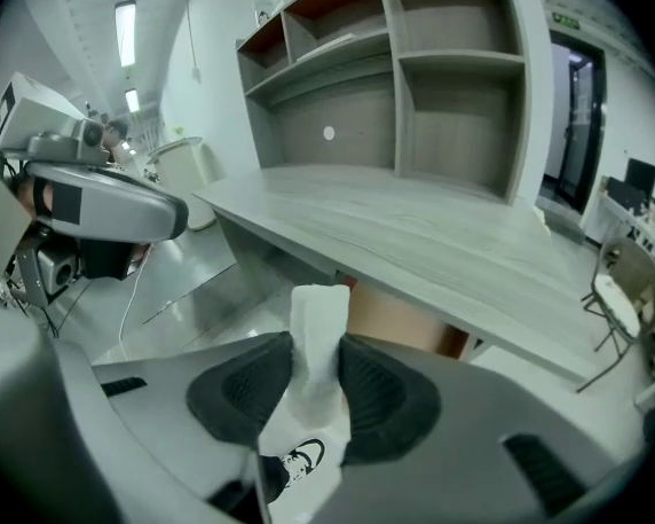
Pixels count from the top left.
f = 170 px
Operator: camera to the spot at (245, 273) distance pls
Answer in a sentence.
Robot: From the lens, the spot at (245, 273) is about 85.0 centimeters away.
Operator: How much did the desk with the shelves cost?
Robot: The photo can't show what the desk cost.
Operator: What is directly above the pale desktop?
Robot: Open wooden shelves
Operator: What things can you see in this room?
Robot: Desk, shelves, chair, dark screen, doorway, ceiling lights, shoe, robotic equipment, gripper
